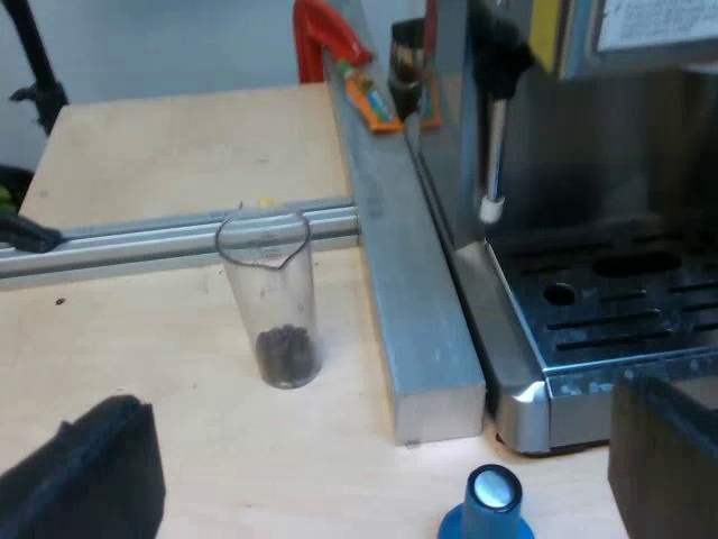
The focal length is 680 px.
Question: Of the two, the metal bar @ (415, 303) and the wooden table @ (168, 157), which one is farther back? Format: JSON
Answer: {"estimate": "wooden table"}

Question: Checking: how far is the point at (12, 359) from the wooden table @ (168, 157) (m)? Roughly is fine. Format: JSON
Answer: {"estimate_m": 0.25}

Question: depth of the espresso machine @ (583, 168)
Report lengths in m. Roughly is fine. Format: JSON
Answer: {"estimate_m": 0.42}

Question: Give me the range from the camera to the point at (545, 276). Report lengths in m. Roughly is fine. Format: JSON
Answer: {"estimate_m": 0.42}

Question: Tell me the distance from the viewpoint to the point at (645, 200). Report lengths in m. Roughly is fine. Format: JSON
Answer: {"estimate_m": 0.45}

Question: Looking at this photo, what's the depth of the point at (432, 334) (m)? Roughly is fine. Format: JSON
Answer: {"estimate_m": 0.39}

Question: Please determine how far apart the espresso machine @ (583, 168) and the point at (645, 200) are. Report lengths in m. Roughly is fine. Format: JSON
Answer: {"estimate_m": 0.06}

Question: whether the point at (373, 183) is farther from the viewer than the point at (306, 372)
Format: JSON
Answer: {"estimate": true}

